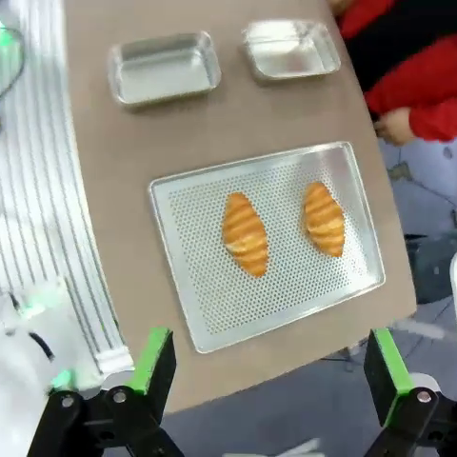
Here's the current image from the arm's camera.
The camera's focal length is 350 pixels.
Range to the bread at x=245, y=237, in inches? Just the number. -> 22.1
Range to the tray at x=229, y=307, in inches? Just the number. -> 23.3
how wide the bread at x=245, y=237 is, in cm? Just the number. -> 7.1
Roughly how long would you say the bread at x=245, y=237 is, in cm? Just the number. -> 13.9
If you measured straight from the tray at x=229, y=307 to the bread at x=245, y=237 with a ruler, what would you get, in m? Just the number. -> 0.129
